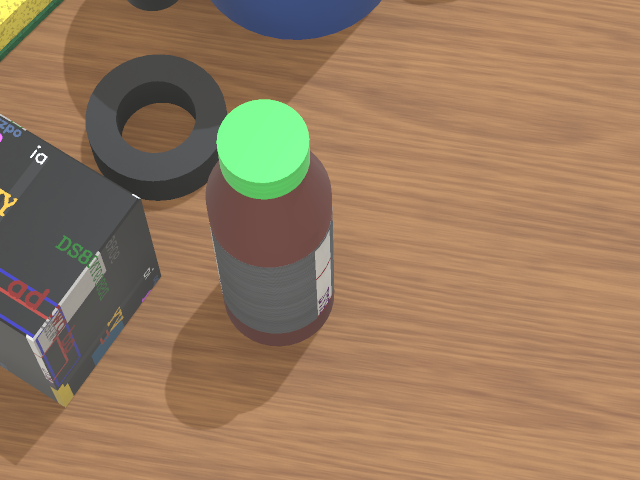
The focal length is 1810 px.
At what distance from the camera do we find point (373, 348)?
2.306 feet

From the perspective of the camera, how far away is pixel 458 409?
2.273ft

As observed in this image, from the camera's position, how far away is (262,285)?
2.113 ft

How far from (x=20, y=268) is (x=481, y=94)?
0.707 ft

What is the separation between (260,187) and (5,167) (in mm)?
116

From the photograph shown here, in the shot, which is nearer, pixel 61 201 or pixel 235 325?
pixel 61 201

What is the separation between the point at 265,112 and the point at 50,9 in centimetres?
20.4

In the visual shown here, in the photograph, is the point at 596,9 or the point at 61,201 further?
the point at 596,9

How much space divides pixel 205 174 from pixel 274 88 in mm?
51

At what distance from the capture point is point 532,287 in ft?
2.334

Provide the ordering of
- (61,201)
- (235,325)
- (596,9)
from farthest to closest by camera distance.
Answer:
(596,9) > (235,325) > (61,201)

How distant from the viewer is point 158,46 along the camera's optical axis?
2.480 feet

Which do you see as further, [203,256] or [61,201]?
[203,256]

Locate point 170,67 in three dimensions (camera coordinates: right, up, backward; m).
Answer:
(-0.060, 0.070, -0.730)

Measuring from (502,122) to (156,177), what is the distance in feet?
0.471

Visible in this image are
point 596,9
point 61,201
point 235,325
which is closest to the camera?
point 61,201

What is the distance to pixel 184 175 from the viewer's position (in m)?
0.713

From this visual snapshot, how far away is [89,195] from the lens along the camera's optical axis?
645 millimetres

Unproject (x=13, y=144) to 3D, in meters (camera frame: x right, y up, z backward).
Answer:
(-0.111, 0.035, -0.654)

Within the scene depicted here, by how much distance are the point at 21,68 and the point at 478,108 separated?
19.0cm

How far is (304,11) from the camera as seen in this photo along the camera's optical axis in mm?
735

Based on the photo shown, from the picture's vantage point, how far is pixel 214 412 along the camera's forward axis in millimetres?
694

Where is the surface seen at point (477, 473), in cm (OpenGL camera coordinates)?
(5.9, -8.8, -68.3)
